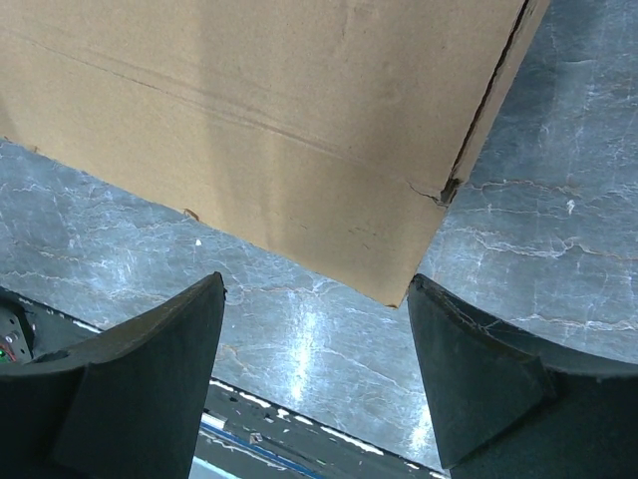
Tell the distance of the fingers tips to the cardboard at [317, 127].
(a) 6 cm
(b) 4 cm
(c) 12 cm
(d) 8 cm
(a) 6 cm
